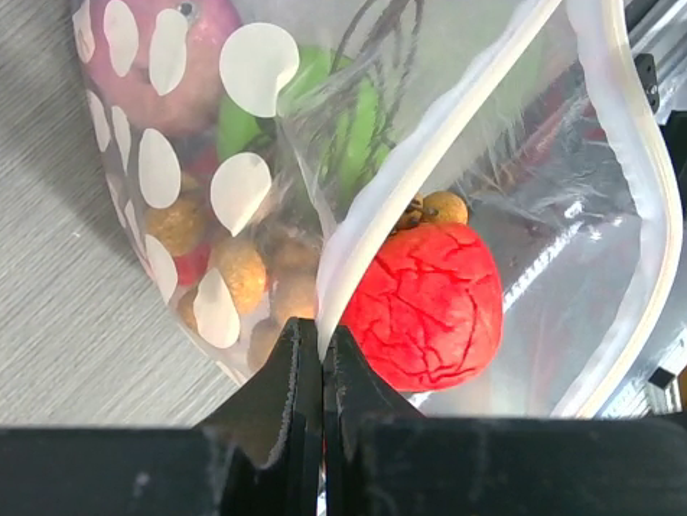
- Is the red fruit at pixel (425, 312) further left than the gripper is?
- no
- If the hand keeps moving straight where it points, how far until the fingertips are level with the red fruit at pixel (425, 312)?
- Estimated 3.1 centimeters.
